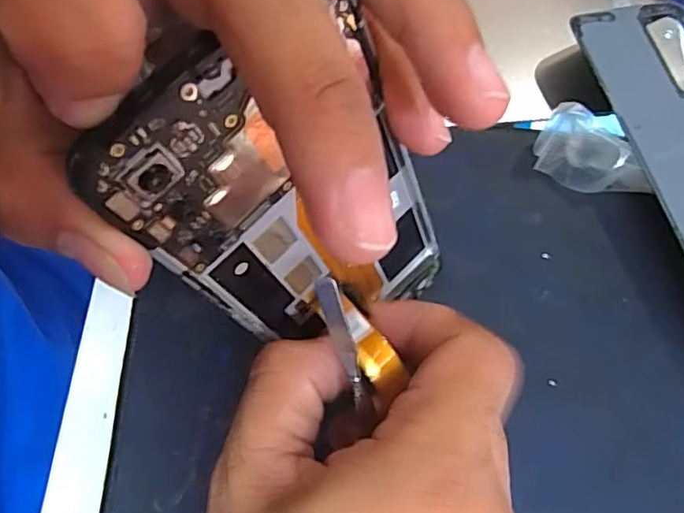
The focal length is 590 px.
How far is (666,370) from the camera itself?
24.6 cm

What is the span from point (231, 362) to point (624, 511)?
0.17 m

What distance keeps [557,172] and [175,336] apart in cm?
17.9

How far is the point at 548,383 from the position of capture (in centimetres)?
24.6

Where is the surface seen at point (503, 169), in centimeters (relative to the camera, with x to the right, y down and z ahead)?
(7.2, -3.9, 26.3)

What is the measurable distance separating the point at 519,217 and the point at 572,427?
90 mm

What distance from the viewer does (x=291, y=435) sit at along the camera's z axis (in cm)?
16.2

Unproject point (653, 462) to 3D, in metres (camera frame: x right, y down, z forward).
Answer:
(0.124, 0.082, 0.237)

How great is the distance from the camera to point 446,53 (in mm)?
110

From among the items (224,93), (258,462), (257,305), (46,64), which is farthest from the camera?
(257,305)

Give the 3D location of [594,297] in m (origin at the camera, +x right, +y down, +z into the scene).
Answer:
(0.108, 0.017, 0.253)

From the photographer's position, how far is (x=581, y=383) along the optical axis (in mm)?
245

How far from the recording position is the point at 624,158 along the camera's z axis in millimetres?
238

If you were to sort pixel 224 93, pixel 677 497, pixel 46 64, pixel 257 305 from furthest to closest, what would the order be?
pixel 677 497, pixel 257 305, pixel 224 93, pixel 46 64

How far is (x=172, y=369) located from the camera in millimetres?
251

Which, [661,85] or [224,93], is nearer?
[224,93]

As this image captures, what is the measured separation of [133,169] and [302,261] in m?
0.07

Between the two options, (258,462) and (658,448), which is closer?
(258,462)

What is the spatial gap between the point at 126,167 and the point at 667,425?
23.1 centimetres

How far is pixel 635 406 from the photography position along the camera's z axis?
243 mm

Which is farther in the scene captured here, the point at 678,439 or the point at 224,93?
the point at 678,439

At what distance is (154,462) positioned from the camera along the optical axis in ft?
0.80
